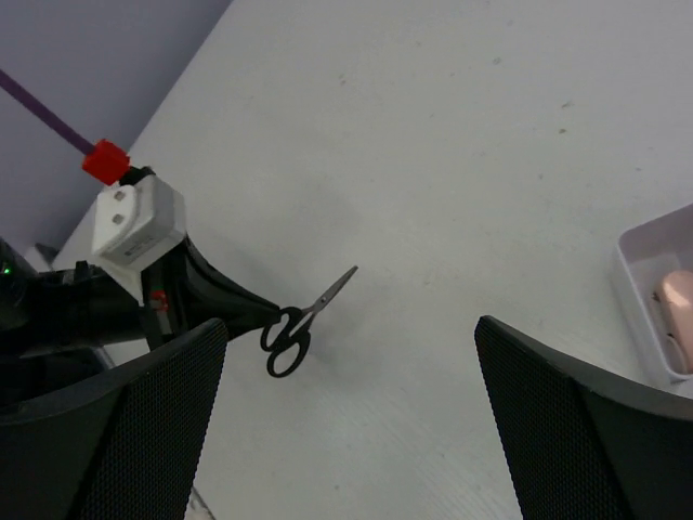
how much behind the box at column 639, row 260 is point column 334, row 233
Something like 5.4 inches.
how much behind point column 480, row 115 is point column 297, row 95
Something like 4.8 inches.
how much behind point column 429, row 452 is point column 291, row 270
Something like 4.6 inches.
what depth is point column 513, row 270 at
About 14.2 inches from the camera.
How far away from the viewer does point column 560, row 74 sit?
It's roughly 15.5 inches from the lens.
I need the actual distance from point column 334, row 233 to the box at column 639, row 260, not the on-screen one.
Around 10.8 inches.
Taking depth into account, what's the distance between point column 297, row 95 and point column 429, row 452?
Roughly 17.3 inches.
